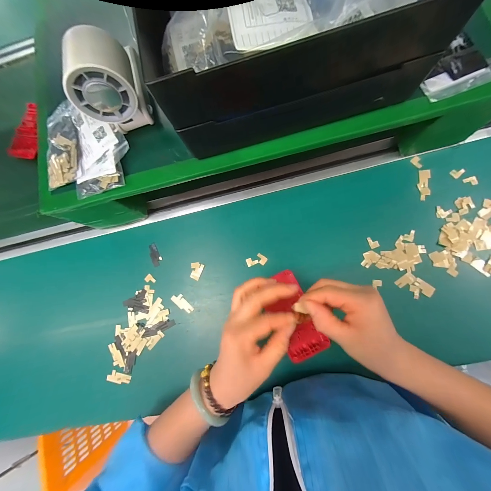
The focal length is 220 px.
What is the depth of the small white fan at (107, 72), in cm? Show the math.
Opposite edges: (103, 29), (103, 122)
Actual size ≈ 10.0 cm
Apparent size = 122 − 29 = 93 px
Distance = focal length × actual size / apparent size = 220 × 10.0 / 93 = 23.7 cm
